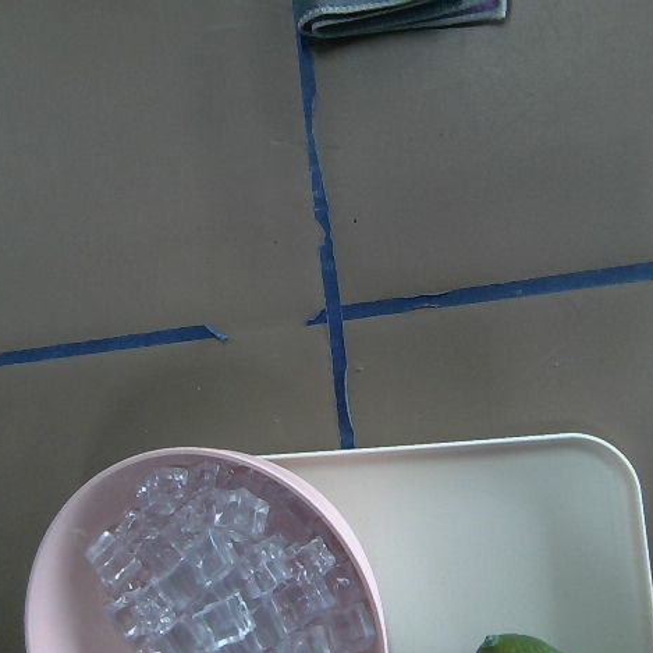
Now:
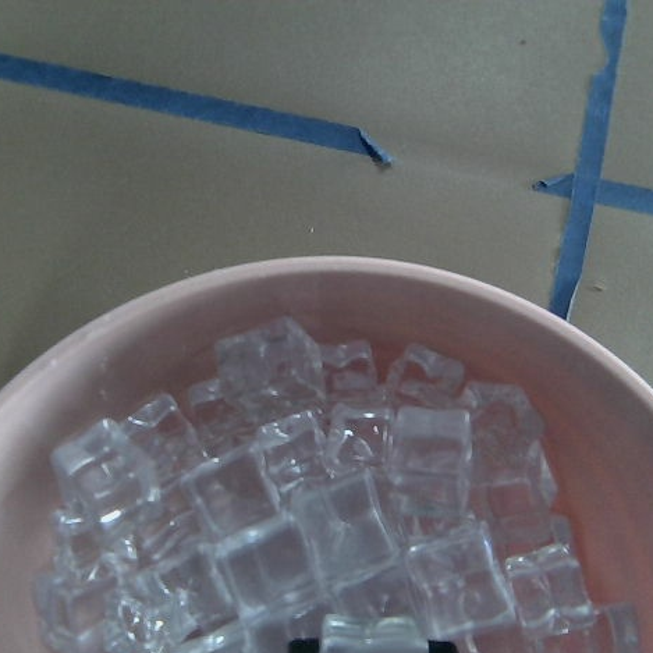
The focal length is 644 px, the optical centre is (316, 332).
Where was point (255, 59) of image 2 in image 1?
[143, 306]
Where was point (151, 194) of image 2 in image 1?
[118, 395]
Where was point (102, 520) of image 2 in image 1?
[115, 578]
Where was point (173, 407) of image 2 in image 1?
[134, 517]
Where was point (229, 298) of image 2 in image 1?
[112, 478]
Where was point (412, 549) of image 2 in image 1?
[237, 559]
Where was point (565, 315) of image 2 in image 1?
[345, 391]
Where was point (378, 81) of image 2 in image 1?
[206, 294]
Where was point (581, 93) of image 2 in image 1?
[315, 259]
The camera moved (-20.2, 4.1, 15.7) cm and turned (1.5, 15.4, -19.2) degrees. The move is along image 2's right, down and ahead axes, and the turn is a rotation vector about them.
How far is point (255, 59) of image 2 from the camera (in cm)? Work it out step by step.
In image 1: (143, 306)
Lens distortion: small
With the camera's turn undone = (143, 306) rotated by (-1.5, -15.4, 19.2) degrees = (-40, 228)
Disparity in x = -40 - 255 = -295 px
Pixels from centre = -40 - 316 = -356 px
Depth = (focal length * move right - pixels from centre * move ahead) / disparity = (644 * (-20.2) - (-356) * 15.7) / (-295) = (-13008.8 - (-5589.2)) / (-295) = -7419.6 / (-295) = 25.2 cm
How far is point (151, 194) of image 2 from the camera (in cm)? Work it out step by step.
In image 1: (118, 395)
Lens distortion: small
With the camera's turn undone = (118, 395) rotated by (-1.5, -15.4, 19.2) degrees = (-106, 312)
Disparity in x = -106 - 151 = -257 px
Pixels from centre = -106 - 316 = -422 px
Depth = (focal length * move right - pixels from centre * move ahead) / disparity = (644 * (-20.2) - (-422) * 15.7) / (-257) = (-13008.8 - (-6625.4)) / (-257) = -6383.4 / (-257) = 24.8 cm
